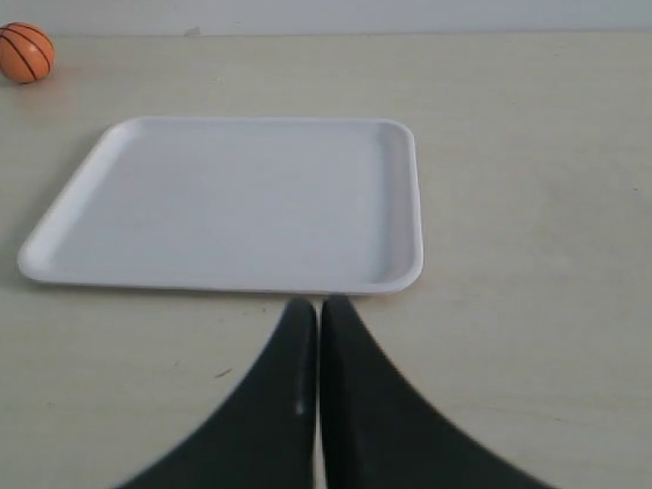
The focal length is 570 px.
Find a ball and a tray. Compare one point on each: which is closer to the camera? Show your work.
Ball: at (22, 51), depth: about 56.4 cm
Tray: at (64, 262), depth: about 38.1 cm
Compare the depths: 38.1 < 56.4
Closer: tray
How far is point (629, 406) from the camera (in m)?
0.283
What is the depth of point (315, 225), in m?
0.397
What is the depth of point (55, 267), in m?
0.378
